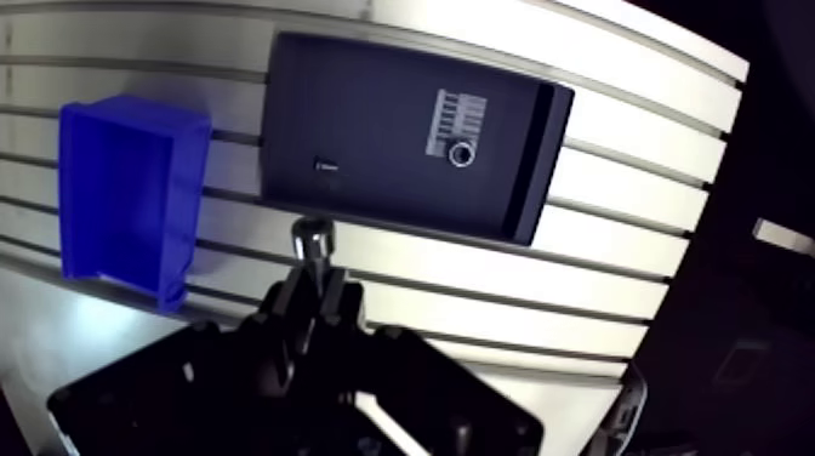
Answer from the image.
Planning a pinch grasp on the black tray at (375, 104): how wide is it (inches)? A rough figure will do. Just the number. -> 5
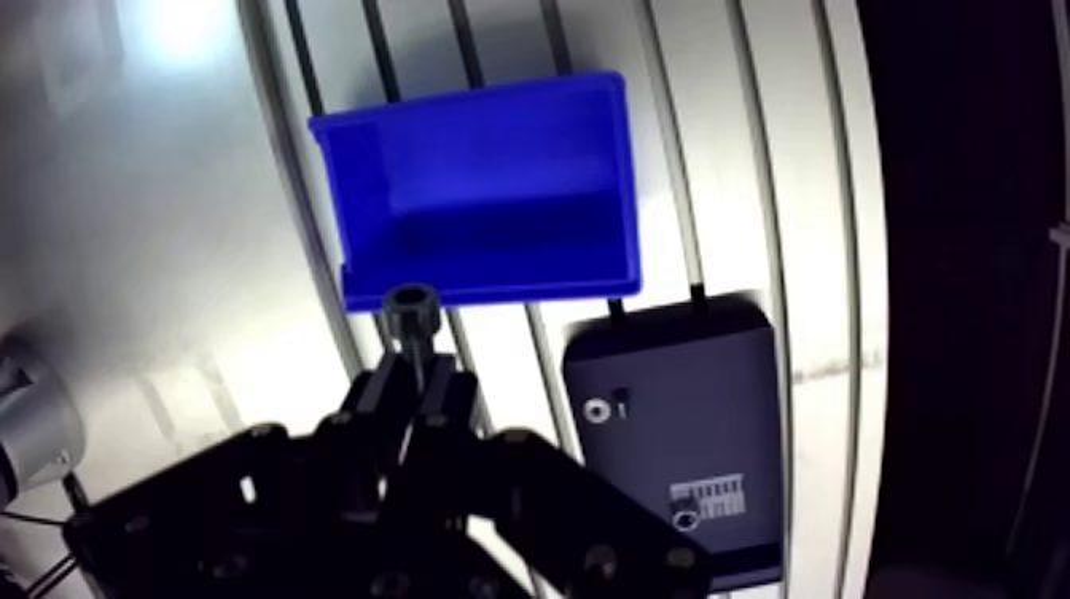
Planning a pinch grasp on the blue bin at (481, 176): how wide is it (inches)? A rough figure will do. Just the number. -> 4
